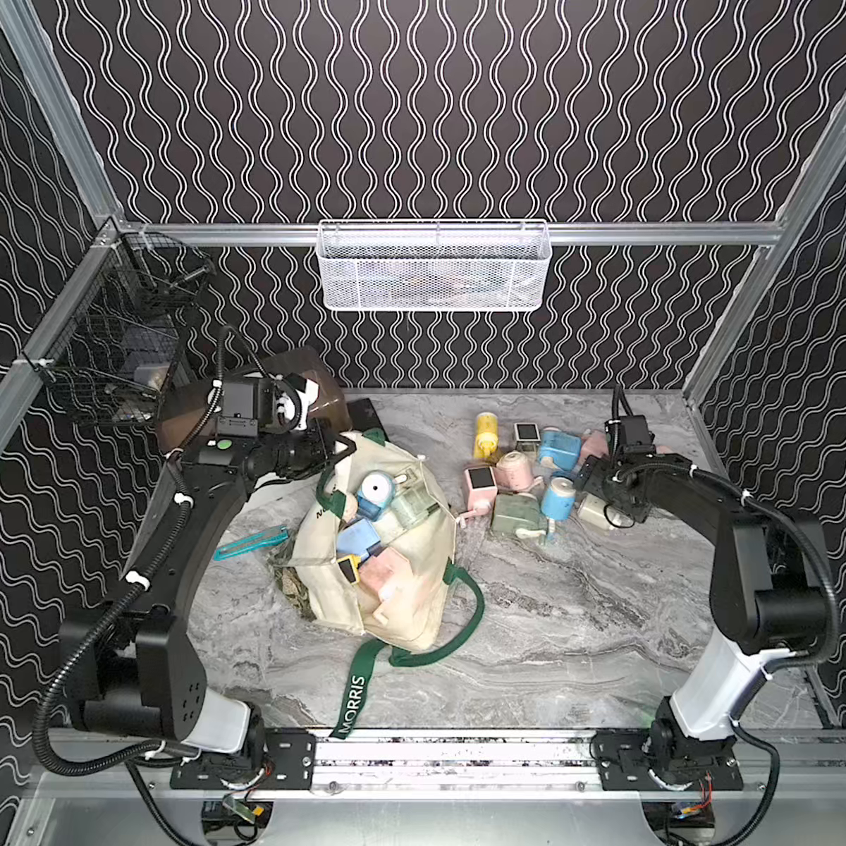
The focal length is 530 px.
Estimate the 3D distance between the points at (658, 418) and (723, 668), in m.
0.721
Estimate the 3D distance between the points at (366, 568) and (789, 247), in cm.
94.7
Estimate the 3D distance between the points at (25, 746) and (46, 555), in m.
0.262
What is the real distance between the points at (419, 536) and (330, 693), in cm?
31.0
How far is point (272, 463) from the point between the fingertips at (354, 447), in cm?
16.3
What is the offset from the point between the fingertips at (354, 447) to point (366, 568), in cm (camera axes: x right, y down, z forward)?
1.1, 20.8, 8.4
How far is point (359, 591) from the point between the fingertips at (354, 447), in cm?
25.9
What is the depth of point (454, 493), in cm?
105.4
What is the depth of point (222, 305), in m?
1.100
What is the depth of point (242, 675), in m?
0.842
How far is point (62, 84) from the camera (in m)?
0.777
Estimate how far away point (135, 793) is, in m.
0.702
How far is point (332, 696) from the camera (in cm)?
82.1
